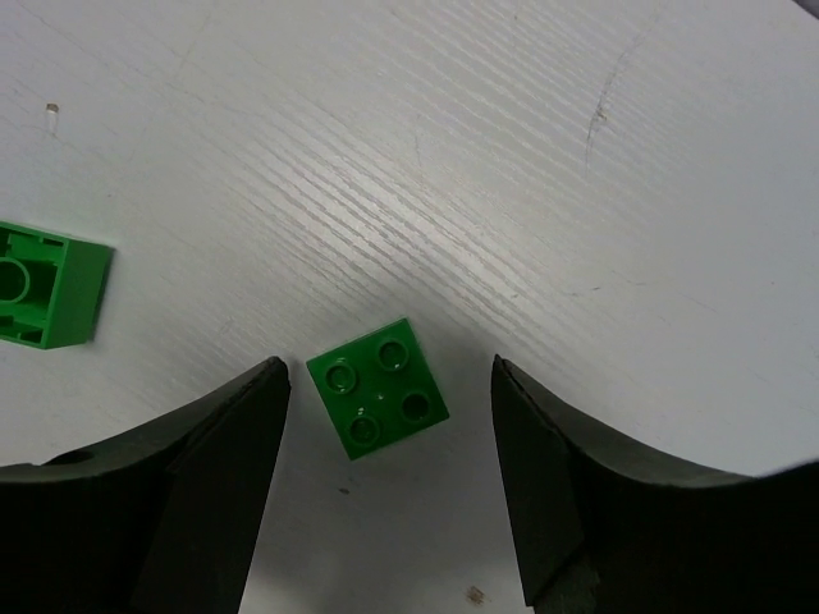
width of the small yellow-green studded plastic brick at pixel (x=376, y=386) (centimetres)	3.1
